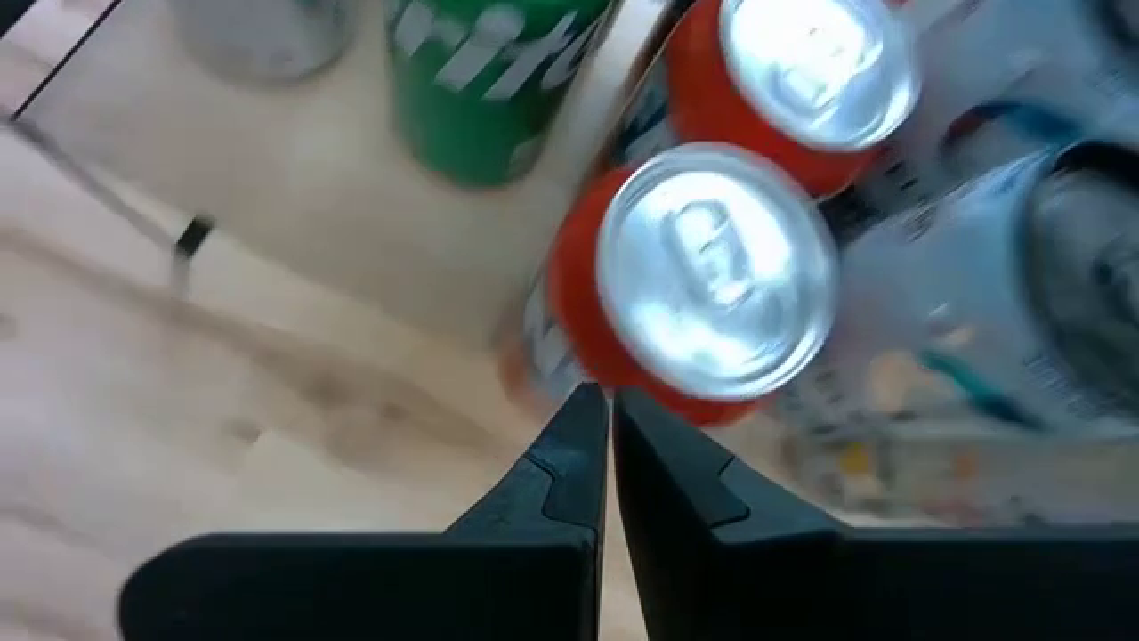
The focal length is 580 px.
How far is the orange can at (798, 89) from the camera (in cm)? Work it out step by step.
True size ≈ 6.7 cm
Edge pixels: (653, 65), (912, 109)
Size in pixels = √((912 − 653)² + (109 − 65)²) = 263 px
Depth = focal length × true size / size in pixels = 580 × 6.7 / 263 = 14.8 cm
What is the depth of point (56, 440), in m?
0.31
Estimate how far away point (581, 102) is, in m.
0.26
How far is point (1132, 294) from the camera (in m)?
0.10
